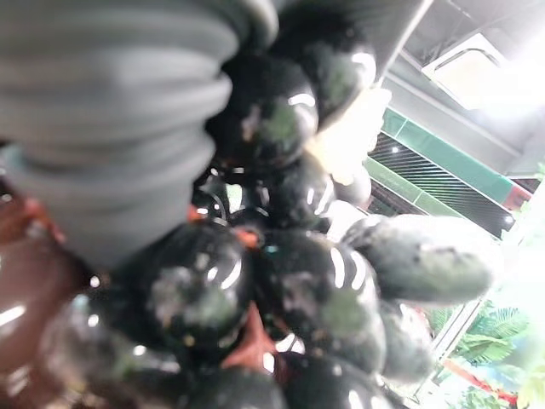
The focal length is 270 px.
At what distance from the camera does the point at x=107, y=308 appear (centimetres)?

around 6.1 centimeters

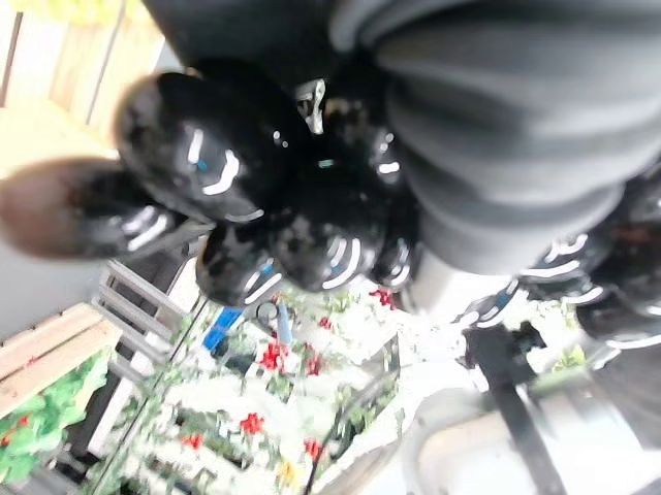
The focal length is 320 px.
At what distance from the camera does the point at x=71, y=319 appear (centimetres)?

around 82.6 centimeters

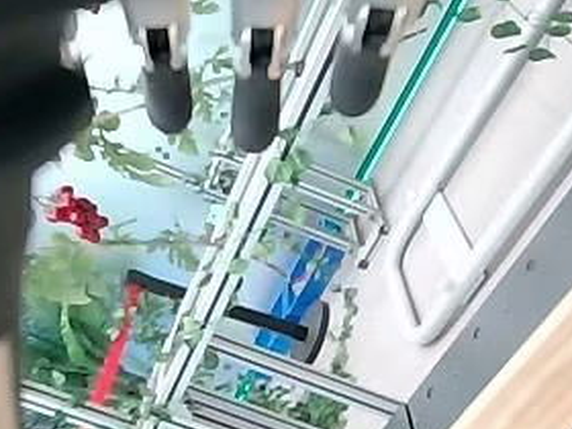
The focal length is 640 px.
At what distance from the camera does the point at x=270, y=11 appear (centimetres)?

around 17.7 centimeters

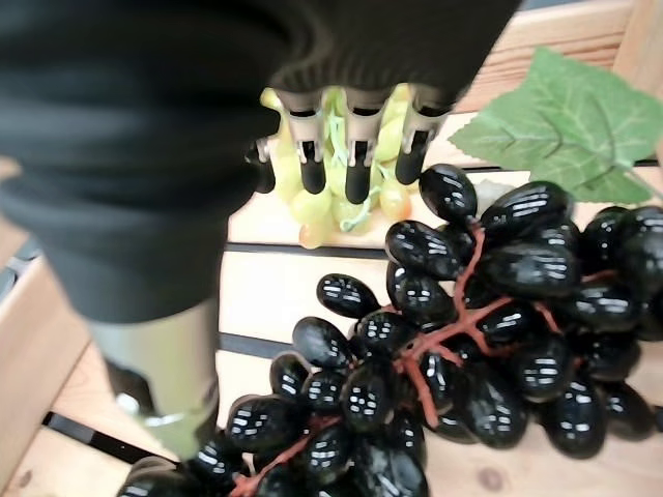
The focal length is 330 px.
At what distance from the camera does the point at x=379, y=51 appear (centimetres)?

around 7.2 centimeters

